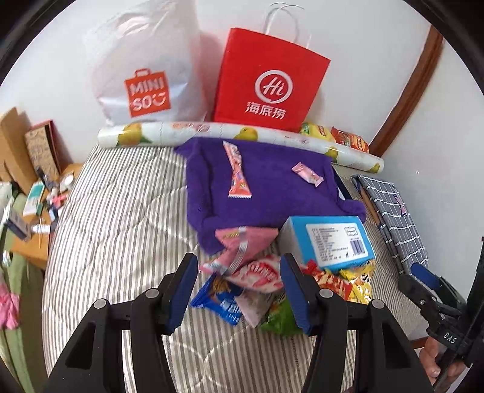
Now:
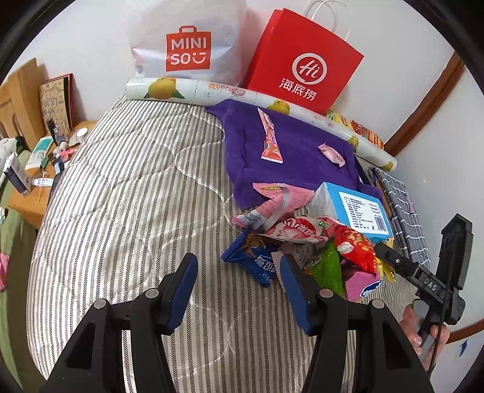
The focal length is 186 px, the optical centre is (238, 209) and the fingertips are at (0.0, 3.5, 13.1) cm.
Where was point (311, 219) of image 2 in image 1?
[274, 262]
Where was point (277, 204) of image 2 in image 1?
[233, 255]
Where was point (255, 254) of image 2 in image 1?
[220, 299]
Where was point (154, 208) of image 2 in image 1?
[132, 262]
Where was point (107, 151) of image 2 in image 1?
[89, 209]
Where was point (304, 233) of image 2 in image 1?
[266, 278]
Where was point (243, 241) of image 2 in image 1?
[210, 287]
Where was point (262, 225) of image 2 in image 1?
[227, 270]
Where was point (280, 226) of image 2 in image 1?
[244, 269]
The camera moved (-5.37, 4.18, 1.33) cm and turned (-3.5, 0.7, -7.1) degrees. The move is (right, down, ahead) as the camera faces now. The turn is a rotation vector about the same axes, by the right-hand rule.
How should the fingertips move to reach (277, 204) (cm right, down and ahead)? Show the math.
Same point in image 1: (233, 255)
Lens distortion: small
Corrected for the turn = (233, 255) rotated by (3.5, -0.7, 7.1) degrees = (226, 242)
Disparity in x = 226 - 277 = -51 px
Pixels from centre = 226 - 238 = -12 px
Depth = (focal length · move right - pixels from centre · move ahead) / disparity = (186 · (-5.37) - (-12) · 1.33) / (-51) = (-998.82 - (-15.96)) / (-51) = -982.86 / (-51) = 19.3 cm
Right of the camera = (x - centre x) · depth / focal length = (277 - 238) · 19.3 / 186 = 4.0 cm
Down from the camera = (y - centre y) · depth / focal length = (204 - 209) · 19.3 / 186 = -0.5 cm
Offset = (right, down, depth) - fingertips = (4.0, -0.5, 19.3) - (0.0, 3.5, 13.1) = (4.0, -4.0, 6.2) cm
If I closed now, would that point be between the fingertips? no
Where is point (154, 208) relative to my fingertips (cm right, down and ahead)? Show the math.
Same point in image 1: (132, 262)
Lens distortion: too large to triangulate
Estimated depth ≈ 20.3 cm
Right of the camera ≈ -9.9 cm
Down from the camera ≈ -0.2 cm
Offset = (right, down, depth) - fingertips = (-9.9, -0.2, 20.3) - (0.0, 3.5, 13.1) = (-9.9, -3.7, 7.2) cm
If I closed now, would that point be between the fingertips? no
